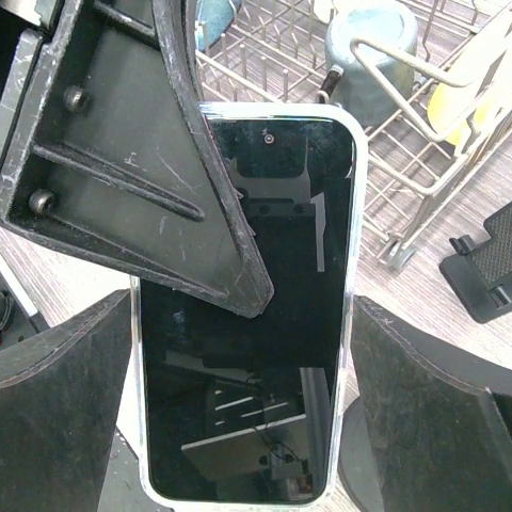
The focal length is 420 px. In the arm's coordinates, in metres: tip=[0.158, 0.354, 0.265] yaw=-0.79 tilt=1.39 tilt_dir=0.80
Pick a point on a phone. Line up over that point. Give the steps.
Phone: pixel (240, 395)
Going straight down, the gripper lands at: (240, 306)
Offset right in the image ≈ -0.002 m
Offset up in the image ≈ -0.028 m
Image right, in the arm's axes = (cos(yaw), sin(yaw)) = (cos(-0.79), sin(-0.79)) = (0.704, -0.710)
Image up, in the arm's axes = (-sin(yaw), cos(yaw)) = (0.710, 0.704)
Move = offset right × image right + offset up × image up = -0.002 × (0.704, -0.710) + (-0.028) × (0.710, 0.704) = (-0.021, -0.018) m
Target = tip + move = (0.158, 0.354) + (-0.021, -0.018) = (0.137, 0.336) m
Distance to move = √((-0.021)² + (-0.018)²) = 0.028 m
Lined up to begin with (within 0.02 m)? 0.028 ≥ 0.02, so no
